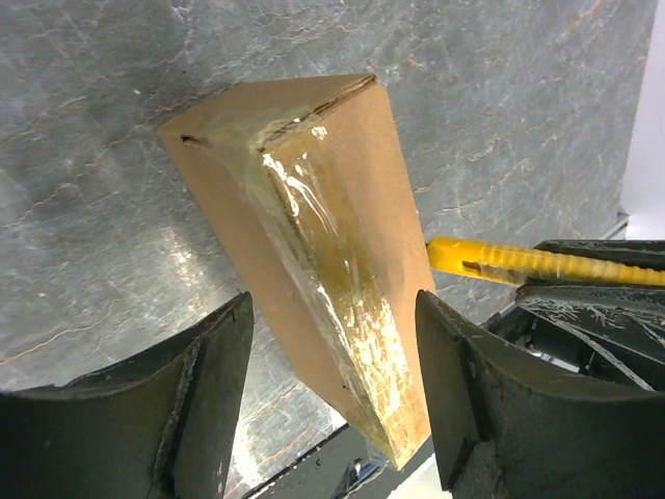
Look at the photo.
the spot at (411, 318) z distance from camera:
17.3 centimeters.
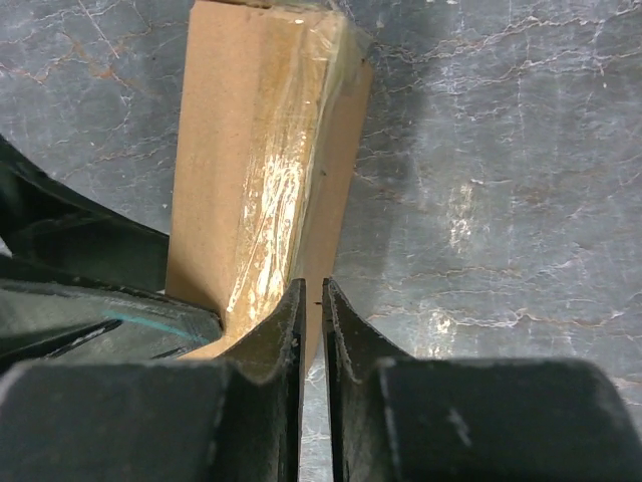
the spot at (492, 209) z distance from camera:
20.9 centimeters.
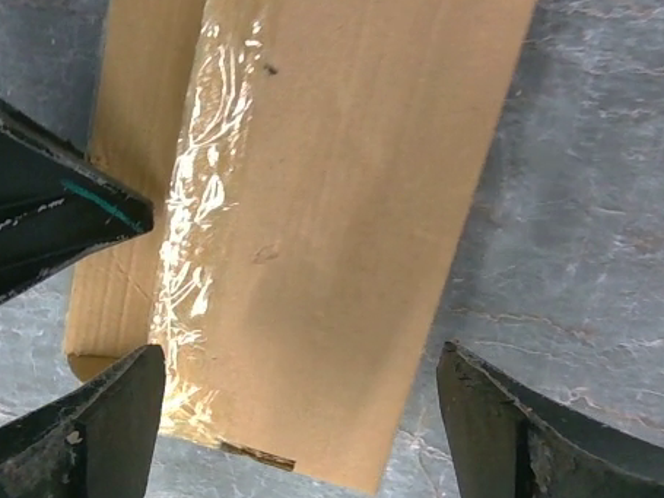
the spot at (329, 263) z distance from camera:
18.3 centimeters.
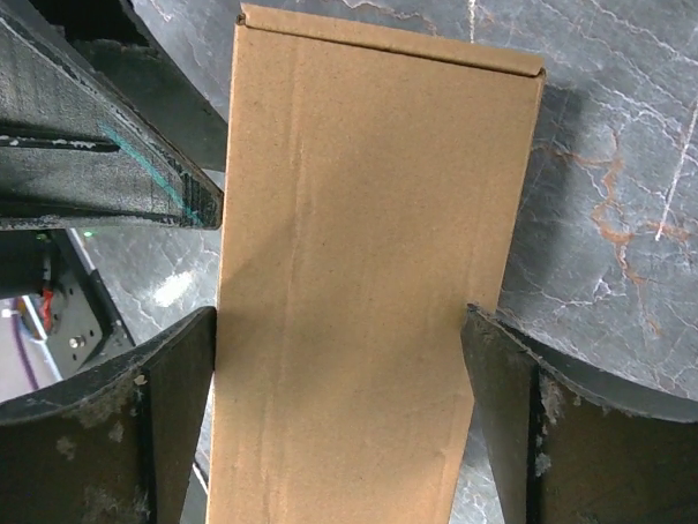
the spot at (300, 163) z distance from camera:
13.7 centimeters.
